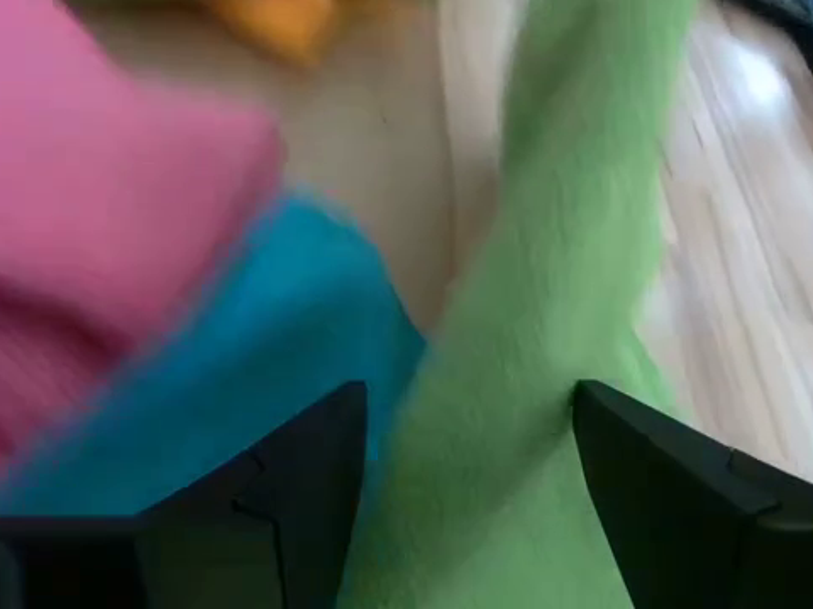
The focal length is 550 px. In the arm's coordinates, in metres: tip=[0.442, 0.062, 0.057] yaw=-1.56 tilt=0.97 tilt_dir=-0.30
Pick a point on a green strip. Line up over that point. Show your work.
Green strip: at (542, 322)
Going straight down, the gripper lands at: (479, 402)
Error right in the image ≈ 0.006 m
Error up in the image ≈ 0.012 m
Image right, in the arm's axes = (cos(yaw), sin(yaw)) = (cos(-1.56), sin(-1.56)) = (0.011, -1.000)
Image up, in the arm's axes = (-sin(yaw), cos(yaw)) = (1.000, 0.011)
Move = error right · image right + error up · image up = 0.006 · (0.011, -1.000) + 0.012 · (1.000, 0.011) = (0.012, -0.006) m
New position = tip + move = (0.442, 0.062) + (0.012, -0.006) = (0.454, 0.056) m
Length of the move = √(0.012² + (-0.006)²) = 0.013 m
Already lined up (within 0.02 m)? 0.013 < 0.02, so yes
